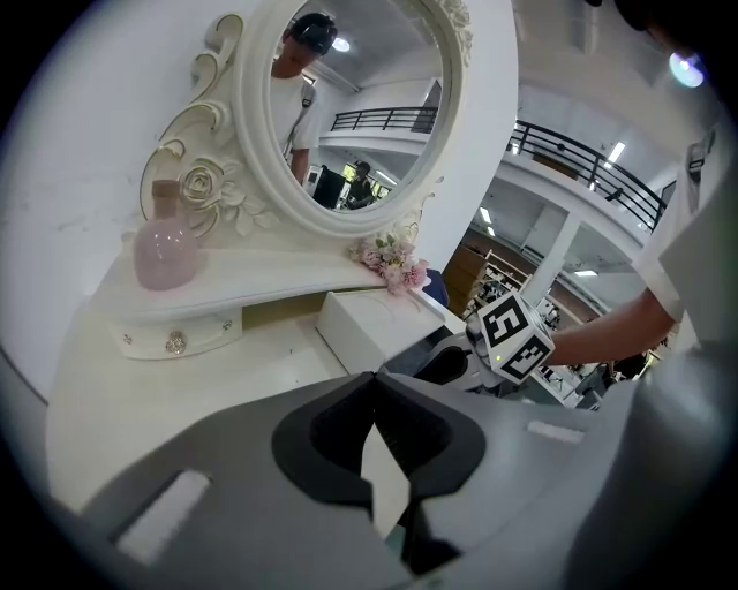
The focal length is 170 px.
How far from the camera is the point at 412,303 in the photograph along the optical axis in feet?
1.324

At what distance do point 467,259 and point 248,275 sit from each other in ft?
10.494

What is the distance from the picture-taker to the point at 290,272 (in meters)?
0.263

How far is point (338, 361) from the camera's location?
270 mm

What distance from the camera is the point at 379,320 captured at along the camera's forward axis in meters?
0.289

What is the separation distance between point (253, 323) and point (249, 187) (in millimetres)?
212

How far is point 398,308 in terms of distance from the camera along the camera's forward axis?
35.6cm

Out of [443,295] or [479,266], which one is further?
[479,266]

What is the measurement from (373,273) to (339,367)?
0.727ft

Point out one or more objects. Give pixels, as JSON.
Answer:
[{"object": "pink bottle", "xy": [165, 248]}, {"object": "ornate oval mirror", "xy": [359, 105]}]

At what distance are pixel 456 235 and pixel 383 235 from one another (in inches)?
28.10

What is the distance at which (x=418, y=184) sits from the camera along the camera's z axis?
1.431 ft

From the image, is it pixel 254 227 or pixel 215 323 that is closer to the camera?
pixel 215 323

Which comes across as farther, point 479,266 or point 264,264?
point 479,266

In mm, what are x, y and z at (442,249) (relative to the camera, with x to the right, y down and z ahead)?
(396, -234, 925)

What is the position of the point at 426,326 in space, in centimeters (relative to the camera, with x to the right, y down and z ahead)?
(11.0, 7.2, 33.9)

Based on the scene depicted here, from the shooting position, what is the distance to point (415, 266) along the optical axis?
37.3 centimetres

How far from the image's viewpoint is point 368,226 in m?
0.401
